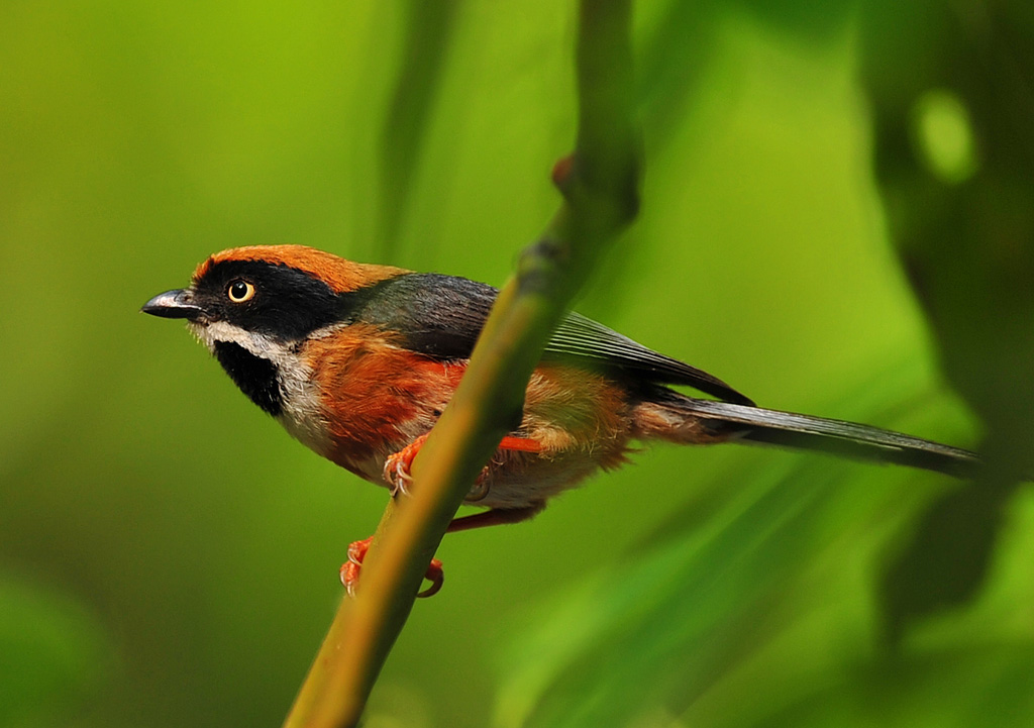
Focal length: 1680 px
1. So how long's the small bird at column 421, row 350 (cm)? Tell me briefly.
Roughly 10.2 centimeters.
2. Tell me if the small bird at column 421, row 350 is wider than 2 centimeters. Write 1 for yes and 0 for no.
1
3. distance camera the small bird at column 421, row 350
(Unit: cm) Answer in a sentence.
I'd estimate 20.2 centimeters.
